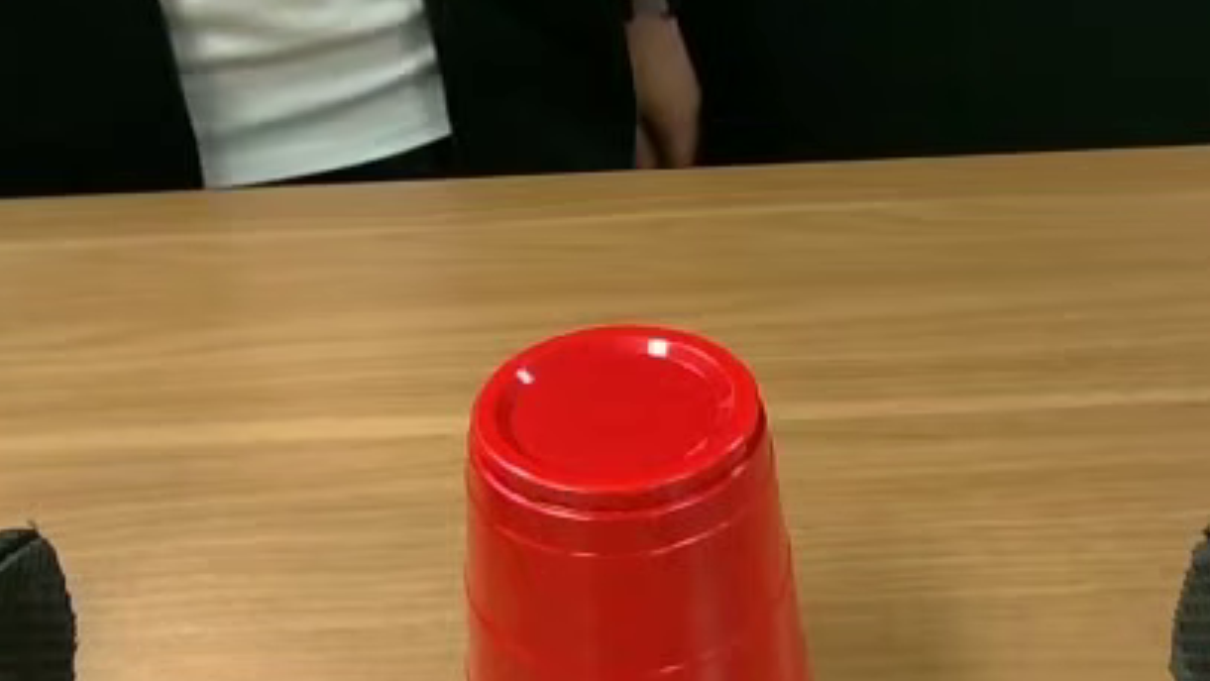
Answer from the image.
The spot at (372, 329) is 0.0 centimeters above the tabletop.
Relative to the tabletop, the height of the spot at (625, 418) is 11.2 centimeters.
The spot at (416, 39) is 6.8 centimeters above the tabletop.
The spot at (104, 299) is 0.0 centimeters above the tabletop.
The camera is 25.3 centimeters above the tabletop.
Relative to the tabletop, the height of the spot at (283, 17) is 9.0 centimeters.
